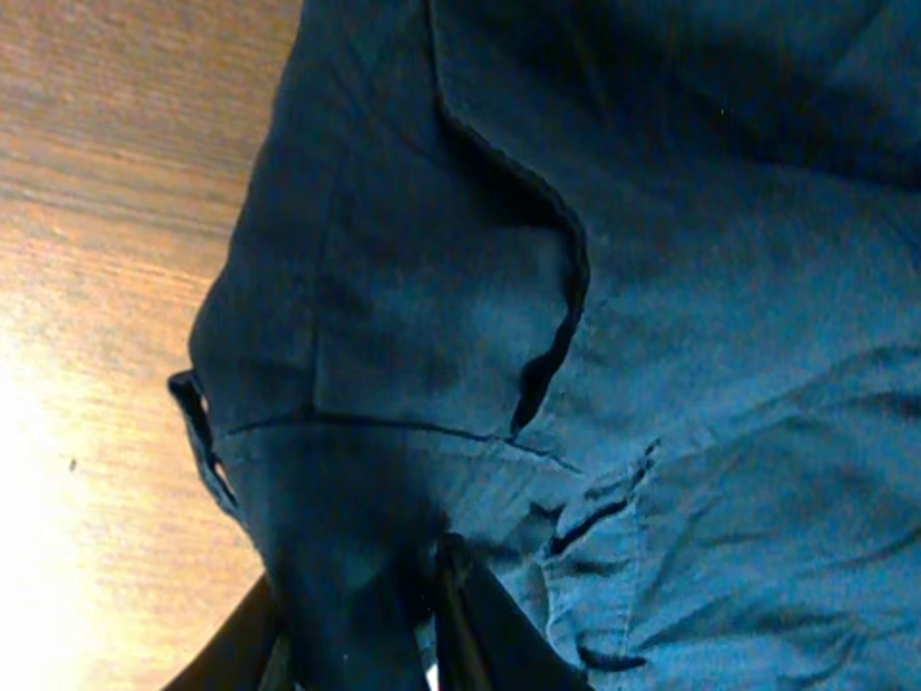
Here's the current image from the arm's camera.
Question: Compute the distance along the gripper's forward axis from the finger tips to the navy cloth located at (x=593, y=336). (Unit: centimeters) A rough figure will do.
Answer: 12 cm

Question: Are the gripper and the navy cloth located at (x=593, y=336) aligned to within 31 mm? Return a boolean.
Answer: False

